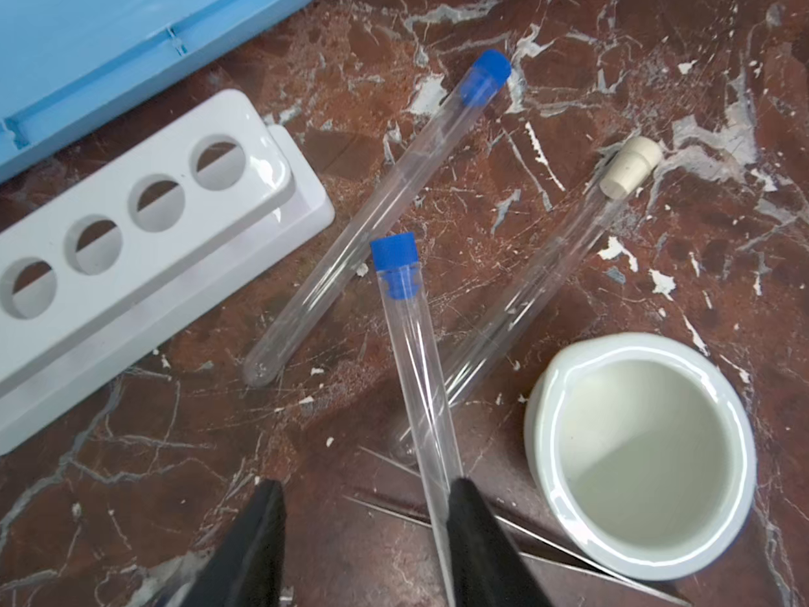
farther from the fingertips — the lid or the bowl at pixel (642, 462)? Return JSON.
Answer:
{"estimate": "lid"}
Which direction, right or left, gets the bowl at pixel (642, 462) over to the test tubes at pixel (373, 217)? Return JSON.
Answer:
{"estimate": "left"}
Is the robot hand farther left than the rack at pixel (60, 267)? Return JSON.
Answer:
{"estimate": false}
